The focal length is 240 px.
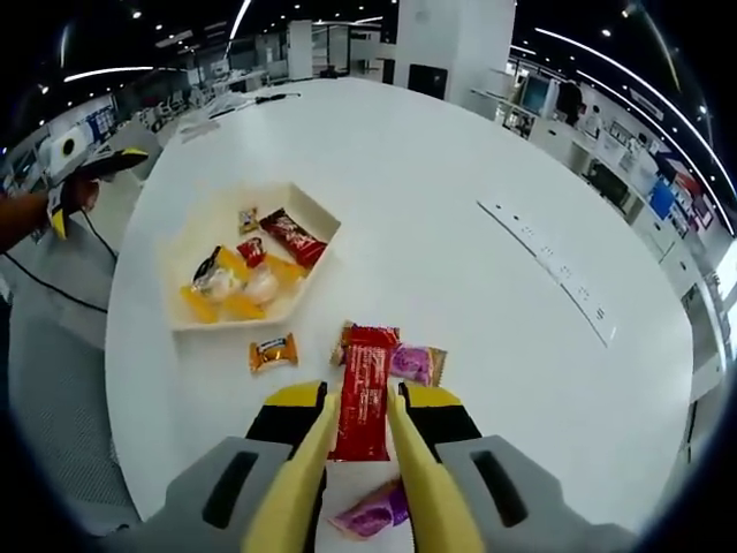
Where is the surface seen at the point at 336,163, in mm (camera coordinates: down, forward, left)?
(-201, 391, 50)

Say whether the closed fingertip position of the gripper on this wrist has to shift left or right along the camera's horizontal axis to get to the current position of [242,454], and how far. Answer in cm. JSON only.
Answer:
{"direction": "left", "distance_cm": 4.7}

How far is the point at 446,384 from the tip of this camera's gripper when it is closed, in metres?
0.084

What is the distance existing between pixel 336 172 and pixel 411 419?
378 mm

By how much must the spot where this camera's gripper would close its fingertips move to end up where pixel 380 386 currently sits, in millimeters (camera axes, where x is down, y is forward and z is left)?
(6, 0, 3)

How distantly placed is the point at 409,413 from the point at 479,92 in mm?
2752

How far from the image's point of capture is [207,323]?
187mm

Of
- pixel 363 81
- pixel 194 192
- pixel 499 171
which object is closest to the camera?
pixel 194 192

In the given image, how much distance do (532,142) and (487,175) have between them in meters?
1.886

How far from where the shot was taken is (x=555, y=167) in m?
0.527

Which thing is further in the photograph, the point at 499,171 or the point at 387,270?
the point at 499,171

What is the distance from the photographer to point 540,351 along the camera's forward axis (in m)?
0.195

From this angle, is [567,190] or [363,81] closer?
[567,190]

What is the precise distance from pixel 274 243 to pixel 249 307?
9.3 cm

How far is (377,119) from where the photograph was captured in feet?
1.884

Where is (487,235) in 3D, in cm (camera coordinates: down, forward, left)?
(-5.7, 29.4, -16.3)

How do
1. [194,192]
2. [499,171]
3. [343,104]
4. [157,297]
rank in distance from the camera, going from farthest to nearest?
[343,104] > [499,171] > [194,192] > [157,297]

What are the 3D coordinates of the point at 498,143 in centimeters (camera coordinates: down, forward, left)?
(-39.3, 55.5, -38.6)

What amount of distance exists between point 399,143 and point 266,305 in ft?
1.441

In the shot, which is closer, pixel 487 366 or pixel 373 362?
pixel 373 362

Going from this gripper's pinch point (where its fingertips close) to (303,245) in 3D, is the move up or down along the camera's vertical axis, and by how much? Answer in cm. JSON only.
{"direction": "up", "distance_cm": 8.8}

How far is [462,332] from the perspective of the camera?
0.690 feet

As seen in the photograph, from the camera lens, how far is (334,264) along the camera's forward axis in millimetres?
253

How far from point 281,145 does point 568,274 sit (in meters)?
0.579

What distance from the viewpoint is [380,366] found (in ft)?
0.442

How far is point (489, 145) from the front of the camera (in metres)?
0.526

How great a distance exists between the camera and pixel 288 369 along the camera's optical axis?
18.4 centimetres
